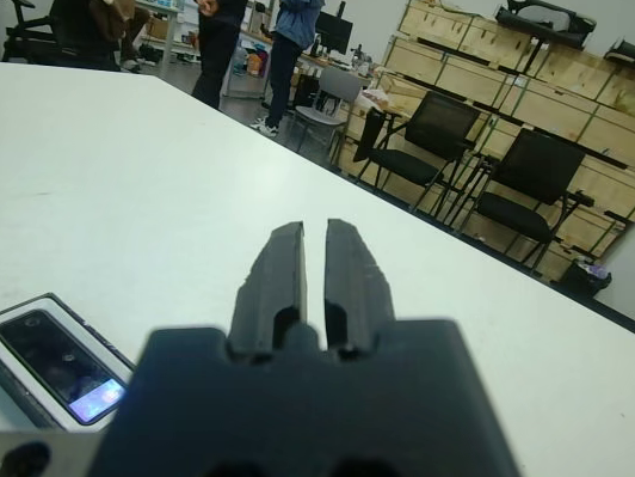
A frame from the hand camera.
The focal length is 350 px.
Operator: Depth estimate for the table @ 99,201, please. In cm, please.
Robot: That's 37 cm.
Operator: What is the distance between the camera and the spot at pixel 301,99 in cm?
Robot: About 352 cm from the camera.
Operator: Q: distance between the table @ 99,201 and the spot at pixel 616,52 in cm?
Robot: The distance is about 283 cm.
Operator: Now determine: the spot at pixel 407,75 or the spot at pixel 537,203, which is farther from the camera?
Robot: The spot at pixel 407,75, by depth.
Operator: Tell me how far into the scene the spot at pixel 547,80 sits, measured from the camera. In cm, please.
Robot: Approximately 232 cm.
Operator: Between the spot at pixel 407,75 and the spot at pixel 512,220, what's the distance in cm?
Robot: 153 cm or so.
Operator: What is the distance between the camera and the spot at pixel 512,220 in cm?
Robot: Around 201 cm.
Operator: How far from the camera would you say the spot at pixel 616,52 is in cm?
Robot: It's 208 cm away.
